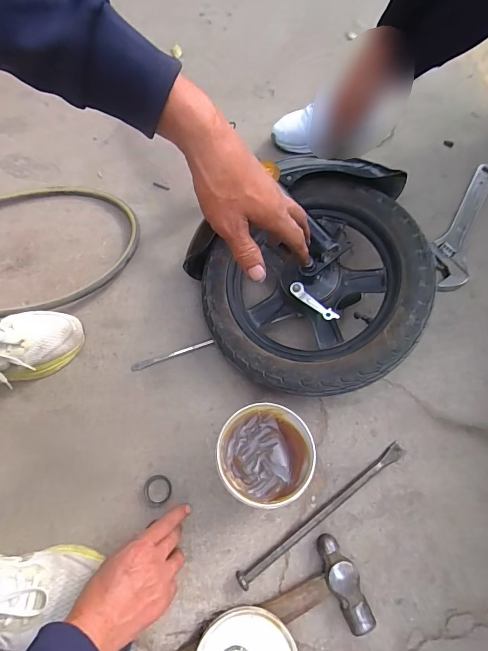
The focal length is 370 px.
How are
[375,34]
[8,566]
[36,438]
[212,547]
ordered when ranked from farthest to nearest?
[375,34] > [36,438] > [212,547] > [8,566]

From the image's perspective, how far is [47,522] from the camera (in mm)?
518

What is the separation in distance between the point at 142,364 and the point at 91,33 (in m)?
0.462

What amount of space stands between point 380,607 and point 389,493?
0.463ft

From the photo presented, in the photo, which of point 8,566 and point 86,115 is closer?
point 8,566

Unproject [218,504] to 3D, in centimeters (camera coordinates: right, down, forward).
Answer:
(-3.7, 25.6, 53.5)

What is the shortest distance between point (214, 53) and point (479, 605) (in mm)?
1316

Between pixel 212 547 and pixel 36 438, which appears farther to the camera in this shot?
pixel 36 438

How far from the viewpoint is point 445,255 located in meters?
0.723

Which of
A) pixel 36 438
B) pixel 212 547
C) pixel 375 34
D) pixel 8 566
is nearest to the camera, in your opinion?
pixel 8 566

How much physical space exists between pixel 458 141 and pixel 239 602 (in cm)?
101.9

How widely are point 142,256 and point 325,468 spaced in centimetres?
49.1

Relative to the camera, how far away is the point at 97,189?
76.1 centimetres

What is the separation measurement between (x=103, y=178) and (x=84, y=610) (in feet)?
2.414

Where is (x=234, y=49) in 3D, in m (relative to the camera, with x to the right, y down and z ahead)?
(-0.024, -0.731, 0.989)

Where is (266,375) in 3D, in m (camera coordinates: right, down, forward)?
(0.033, 0.073, 0.549)

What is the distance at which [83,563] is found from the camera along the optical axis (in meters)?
0.465

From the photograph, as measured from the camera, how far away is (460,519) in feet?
1.766

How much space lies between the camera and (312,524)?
516 mm

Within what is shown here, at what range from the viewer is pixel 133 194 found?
30.34 inches

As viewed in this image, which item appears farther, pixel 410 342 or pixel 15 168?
pixel 15 168

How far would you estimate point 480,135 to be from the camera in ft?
2.856

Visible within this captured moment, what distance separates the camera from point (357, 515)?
0.538 metres
